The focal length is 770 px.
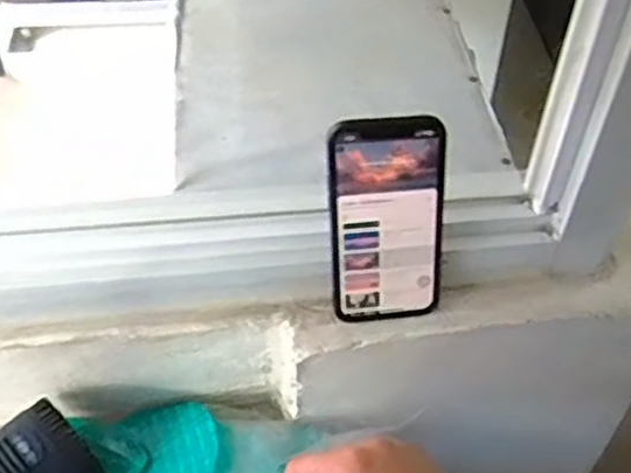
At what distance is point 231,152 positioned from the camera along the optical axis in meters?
0.76

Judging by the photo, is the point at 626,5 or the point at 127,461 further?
the point at 127,461

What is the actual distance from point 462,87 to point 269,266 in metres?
0.35

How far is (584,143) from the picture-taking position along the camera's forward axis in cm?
47.0

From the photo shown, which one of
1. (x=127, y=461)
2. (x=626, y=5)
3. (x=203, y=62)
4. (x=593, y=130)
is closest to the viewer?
(x=626, y=5)

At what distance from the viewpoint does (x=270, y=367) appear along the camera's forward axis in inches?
23.08

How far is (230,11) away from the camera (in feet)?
2.96

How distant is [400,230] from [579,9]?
175 mm

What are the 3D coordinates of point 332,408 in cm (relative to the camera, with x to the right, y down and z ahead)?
(1.4, 12.7, 57.4)

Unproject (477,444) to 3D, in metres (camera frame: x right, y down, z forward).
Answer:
(0.145, 0.185, 0.678)

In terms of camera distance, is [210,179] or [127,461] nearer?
[127,461]

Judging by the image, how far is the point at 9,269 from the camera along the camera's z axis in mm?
516

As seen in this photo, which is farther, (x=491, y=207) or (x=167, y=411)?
(x=167, y=411)

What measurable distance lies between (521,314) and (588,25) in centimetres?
21.1

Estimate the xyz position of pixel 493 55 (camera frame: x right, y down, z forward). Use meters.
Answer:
(0.304, -0.308, 1.279)

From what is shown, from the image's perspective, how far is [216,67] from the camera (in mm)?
824

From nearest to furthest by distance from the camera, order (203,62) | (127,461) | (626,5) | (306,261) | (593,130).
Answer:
(626,5)
(593,130)
(306,261)
(127,461)
(203,62)

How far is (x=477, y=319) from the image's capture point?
21.24 inches

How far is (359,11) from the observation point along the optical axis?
90.2cm

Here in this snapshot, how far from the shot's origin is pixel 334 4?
2.979 ft

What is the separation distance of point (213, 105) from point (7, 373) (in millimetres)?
343

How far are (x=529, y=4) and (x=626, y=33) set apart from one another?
35.07 inches

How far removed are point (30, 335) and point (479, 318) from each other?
12.01 inches
